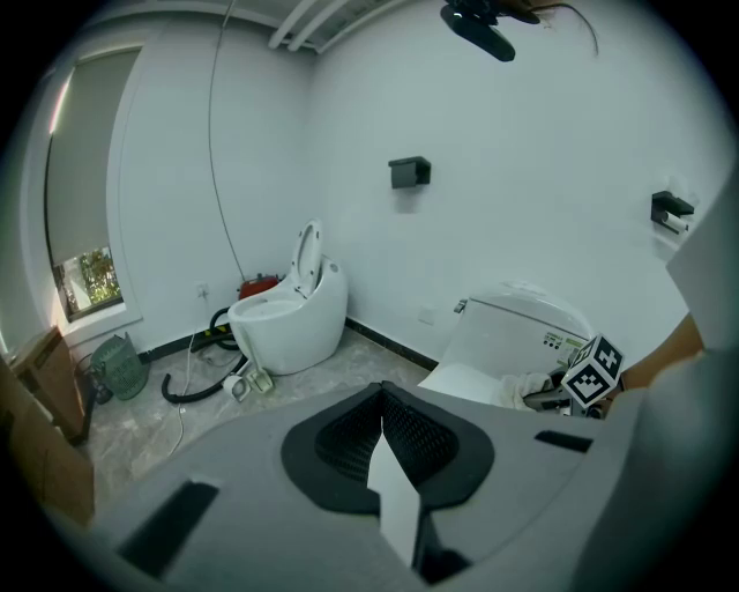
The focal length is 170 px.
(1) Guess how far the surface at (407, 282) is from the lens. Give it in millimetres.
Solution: 940 millimetres
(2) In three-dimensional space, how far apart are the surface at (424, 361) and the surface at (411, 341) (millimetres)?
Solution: 141 millimetres
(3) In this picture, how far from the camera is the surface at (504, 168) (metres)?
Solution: 0.486 metres
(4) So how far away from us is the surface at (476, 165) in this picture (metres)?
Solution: 0.550 metres
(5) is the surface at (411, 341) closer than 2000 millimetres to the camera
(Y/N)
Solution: Y
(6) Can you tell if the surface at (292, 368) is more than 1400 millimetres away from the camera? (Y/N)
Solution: N
